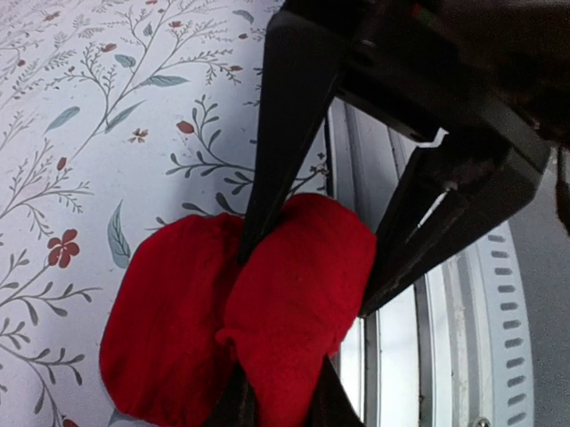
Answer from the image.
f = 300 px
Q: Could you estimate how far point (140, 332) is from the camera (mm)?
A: 95 millimeters
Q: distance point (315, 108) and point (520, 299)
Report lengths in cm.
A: 17.2 centimeters
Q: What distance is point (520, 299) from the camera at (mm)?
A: 140 millimeters
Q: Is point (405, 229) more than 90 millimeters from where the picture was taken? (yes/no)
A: yes
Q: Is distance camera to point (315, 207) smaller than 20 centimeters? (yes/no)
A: yes
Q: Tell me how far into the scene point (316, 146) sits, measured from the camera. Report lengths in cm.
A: 16.2 centimeters
